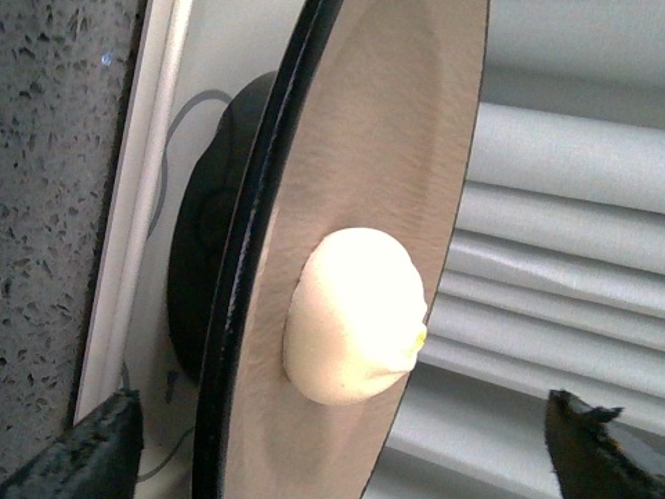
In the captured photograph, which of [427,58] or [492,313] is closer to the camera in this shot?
[427,58]

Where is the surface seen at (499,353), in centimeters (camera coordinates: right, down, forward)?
(12.6, 7.9, 42.3)

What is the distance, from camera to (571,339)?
40.6cm

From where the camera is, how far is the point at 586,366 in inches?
15.65

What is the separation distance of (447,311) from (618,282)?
0.391 ft

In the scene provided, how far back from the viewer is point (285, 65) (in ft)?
0.261

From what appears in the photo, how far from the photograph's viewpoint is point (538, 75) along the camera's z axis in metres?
0.431

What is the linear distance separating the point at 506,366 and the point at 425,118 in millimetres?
288

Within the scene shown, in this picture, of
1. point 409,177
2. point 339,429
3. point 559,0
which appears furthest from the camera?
point 559,0

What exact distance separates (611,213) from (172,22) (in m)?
0.359

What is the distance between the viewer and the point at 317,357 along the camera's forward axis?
156 millimetres

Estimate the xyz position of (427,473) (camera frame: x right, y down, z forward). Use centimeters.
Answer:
(8.1, 19.2, 46.6)

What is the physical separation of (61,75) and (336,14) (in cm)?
5.5

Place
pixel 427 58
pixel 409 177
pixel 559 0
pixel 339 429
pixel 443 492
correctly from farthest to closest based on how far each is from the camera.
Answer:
pixel 443 492, pixel 559 0, pixel 339 429, pixel 409 177, pixel 427 58

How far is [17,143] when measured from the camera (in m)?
0.094

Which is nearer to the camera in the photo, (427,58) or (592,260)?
(427,58)

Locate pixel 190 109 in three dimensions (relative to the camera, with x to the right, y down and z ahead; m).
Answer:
(-0.035, -0.034, 0.134)

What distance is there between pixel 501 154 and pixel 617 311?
5.36 inches

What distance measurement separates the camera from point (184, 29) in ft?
0.368

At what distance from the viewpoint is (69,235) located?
0.110 meters

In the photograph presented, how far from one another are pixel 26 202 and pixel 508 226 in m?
0.366

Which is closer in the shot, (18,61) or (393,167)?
(18,61)

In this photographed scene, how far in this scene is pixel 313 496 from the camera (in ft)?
0.672
